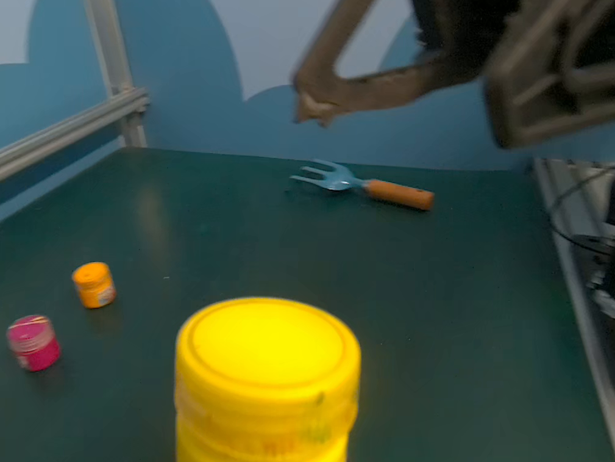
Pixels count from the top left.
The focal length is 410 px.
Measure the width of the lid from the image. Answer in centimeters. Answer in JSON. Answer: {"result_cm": 2.9}
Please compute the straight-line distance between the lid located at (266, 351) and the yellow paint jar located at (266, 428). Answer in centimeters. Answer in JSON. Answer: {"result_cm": 1.1}
